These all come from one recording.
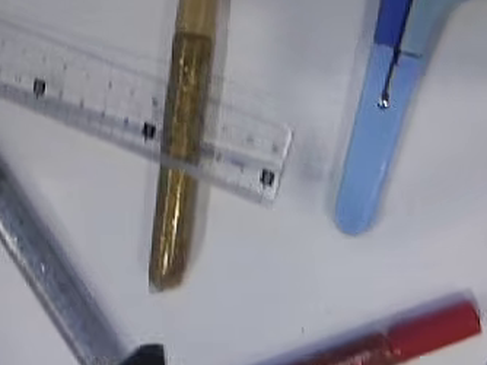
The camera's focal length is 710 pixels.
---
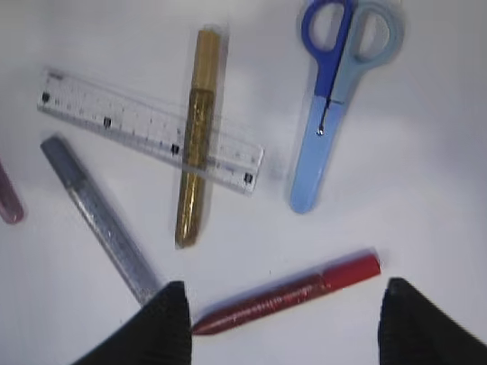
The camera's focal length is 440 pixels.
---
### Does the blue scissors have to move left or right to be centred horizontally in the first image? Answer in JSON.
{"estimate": "left"}

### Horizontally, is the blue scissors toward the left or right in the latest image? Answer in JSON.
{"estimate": "right"}

